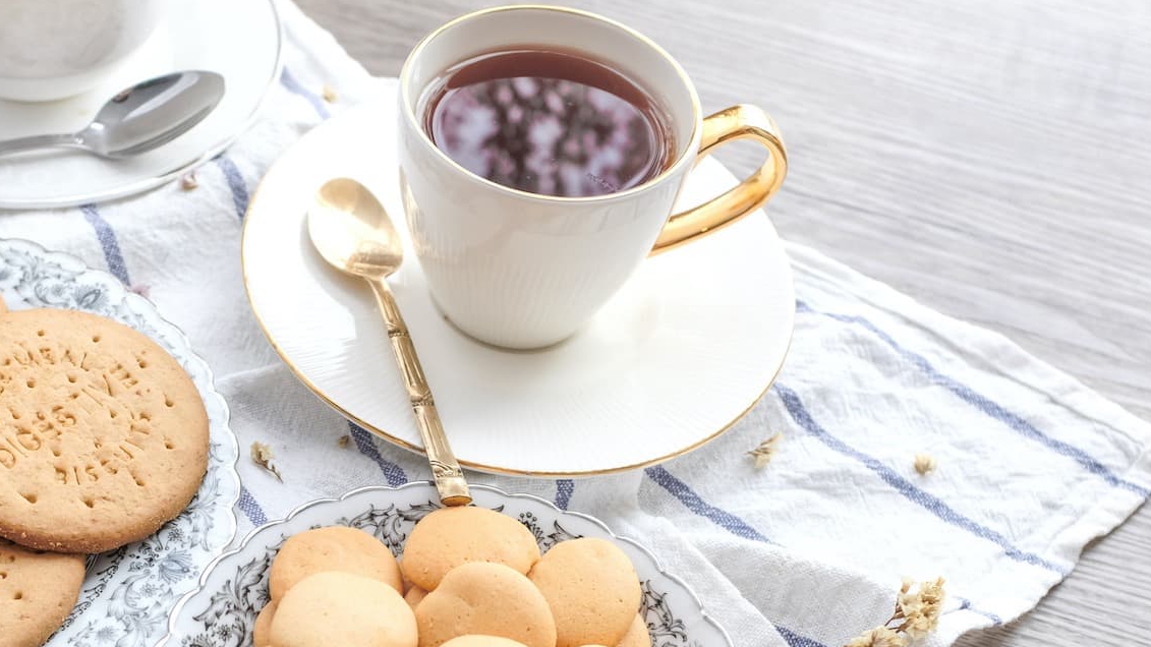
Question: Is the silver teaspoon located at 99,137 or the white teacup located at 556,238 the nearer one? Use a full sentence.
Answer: Between the silver teaspoon located at 99,137 and the white teacup located at 556,238, the one that comes first in depth is the white teacup.

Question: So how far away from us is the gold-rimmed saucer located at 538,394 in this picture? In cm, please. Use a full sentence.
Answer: Along the camera's viewing axis, the gold-rimmed saucer located at 538,394 is 47.4 cm out.

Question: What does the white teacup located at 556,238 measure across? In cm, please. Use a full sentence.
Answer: From the image, the width of the white teacup located at 556,238 is estimated at 7.5 cm.

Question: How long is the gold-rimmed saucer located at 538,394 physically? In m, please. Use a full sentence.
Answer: Measured along its longest side, the gold-rimmed saucer located at 538,394 is about 0.136 m.

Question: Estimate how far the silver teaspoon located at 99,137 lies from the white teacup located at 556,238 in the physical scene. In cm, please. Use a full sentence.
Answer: As the crow flies, the white teacup located at 556,238 to the silver teaspoon located at 99,137 is 14.7 cm.

